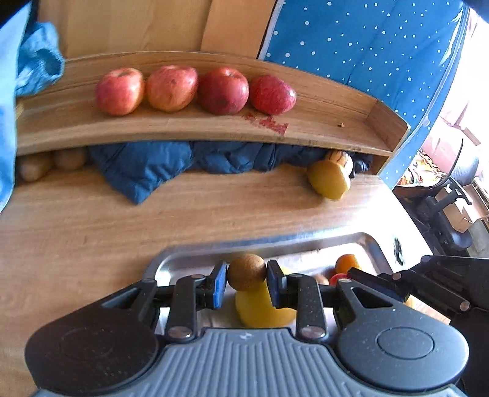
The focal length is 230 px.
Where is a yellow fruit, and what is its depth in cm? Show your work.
Position in the image: (329, 180)
Edges: (315, 191), (341, 165)
Size in pixels = √((341 - 315)² + (191 - 165)²) = 37 px
Real size ≈ 5.3 cm
Depth = focal length × real size / size in pixels = 230 × 5.3 / 37 = 32.9 cm
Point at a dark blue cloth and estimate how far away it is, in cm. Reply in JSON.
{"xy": [159, 165], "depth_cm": 24.4}
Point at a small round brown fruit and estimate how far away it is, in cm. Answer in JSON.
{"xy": [246, 272], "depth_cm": 13.4}
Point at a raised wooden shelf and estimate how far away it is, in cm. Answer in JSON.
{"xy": [183, 128], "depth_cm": 24.1}
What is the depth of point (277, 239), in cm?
24.1
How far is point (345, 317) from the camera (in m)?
0.074
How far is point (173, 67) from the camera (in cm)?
22.8
